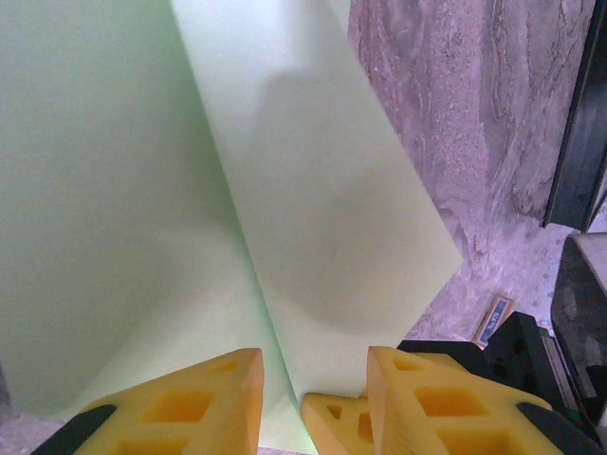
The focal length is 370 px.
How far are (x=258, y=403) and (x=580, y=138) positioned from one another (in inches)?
17.05

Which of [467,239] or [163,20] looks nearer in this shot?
[163,20]

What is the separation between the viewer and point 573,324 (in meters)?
0.125

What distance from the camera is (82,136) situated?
0.074 m

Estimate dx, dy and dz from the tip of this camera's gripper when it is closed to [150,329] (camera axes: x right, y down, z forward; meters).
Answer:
(-0.043, -0.008, 0.005)

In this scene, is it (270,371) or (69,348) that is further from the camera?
(270,371)

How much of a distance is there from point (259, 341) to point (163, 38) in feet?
0.322

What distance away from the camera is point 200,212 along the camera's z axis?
99mm

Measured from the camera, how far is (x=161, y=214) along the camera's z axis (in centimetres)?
9.1

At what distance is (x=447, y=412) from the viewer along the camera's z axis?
0.235ft

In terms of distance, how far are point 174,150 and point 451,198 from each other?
176 millimetres

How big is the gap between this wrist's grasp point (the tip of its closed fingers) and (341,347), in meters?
0.039

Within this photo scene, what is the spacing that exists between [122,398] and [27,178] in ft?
0.146

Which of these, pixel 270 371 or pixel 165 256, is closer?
pixel 165 256

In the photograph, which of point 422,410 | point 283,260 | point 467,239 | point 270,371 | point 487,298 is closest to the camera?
point 422,410

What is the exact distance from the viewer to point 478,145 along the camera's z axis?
22.4 cm

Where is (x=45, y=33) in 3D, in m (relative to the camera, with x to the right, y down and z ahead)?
(-0.046, -0.034, 0.065)

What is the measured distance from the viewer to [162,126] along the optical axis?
85mm

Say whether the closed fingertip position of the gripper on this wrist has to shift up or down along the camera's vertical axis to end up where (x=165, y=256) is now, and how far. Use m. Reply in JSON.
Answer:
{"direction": "up", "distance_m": 0.028}

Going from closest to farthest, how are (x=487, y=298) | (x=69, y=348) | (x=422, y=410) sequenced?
(x=422, y=410)
(x=69, y=348)
(x=487, y=298)

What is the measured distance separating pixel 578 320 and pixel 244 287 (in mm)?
110

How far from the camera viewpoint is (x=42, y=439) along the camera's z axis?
0.086 metres

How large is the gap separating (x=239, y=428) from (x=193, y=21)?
3.29 inches

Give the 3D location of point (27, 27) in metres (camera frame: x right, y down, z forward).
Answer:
(-0.048, -0.034, 0.063)

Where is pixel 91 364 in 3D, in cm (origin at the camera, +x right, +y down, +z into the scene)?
(-5.3, 3.3, 8.9)

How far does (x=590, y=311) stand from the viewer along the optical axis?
0.113 m

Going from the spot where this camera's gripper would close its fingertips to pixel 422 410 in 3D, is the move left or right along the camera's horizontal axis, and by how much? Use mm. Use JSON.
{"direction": "right", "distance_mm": 18}
